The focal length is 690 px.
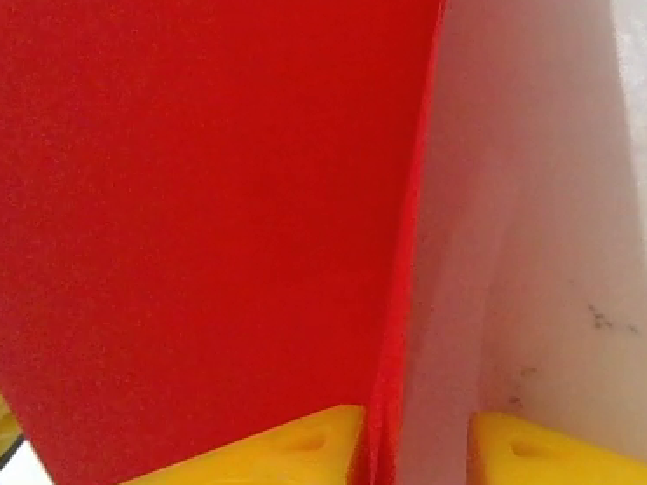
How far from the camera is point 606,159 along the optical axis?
7.8cm

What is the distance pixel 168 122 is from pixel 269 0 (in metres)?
0.023

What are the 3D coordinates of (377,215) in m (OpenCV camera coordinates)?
(0.008, -0.004, 0.099)

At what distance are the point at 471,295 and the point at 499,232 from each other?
0.011 metres

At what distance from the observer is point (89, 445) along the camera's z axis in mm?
118

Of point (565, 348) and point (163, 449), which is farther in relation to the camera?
point (163, 449)

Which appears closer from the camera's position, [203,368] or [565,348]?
[565,348]

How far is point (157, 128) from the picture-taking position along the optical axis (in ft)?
0.334

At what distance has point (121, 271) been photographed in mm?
109

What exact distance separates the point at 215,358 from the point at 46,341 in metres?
0.027

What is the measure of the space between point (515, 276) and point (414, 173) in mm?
20

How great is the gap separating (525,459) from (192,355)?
0.056 meters

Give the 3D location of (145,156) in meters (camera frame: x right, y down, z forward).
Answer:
(-0.026, -0.013, 0.103)

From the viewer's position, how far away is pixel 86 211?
4.21 inches

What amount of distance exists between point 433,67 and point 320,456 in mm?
50

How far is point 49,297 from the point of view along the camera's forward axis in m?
0.112

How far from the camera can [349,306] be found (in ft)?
0.341

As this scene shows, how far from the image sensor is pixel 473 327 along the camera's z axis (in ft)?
0.324

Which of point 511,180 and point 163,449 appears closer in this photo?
point 511,180

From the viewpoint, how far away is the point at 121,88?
101 millimetres

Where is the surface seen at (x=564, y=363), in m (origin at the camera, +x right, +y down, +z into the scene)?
(0.031, 0.016, 0.088)
